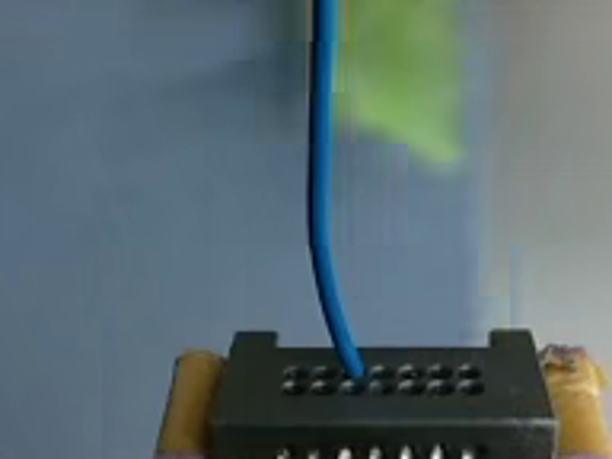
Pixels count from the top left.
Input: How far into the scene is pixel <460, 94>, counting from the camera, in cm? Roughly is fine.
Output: ~52 cm
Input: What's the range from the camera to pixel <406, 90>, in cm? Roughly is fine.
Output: ~48 cm
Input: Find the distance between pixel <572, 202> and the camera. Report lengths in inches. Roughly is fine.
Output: ~22 in
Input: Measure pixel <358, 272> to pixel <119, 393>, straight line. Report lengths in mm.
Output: ~247 mm
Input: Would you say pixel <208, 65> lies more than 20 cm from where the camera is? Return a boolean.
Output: true
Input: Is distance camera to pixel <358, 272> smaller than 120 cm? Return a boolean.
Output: true
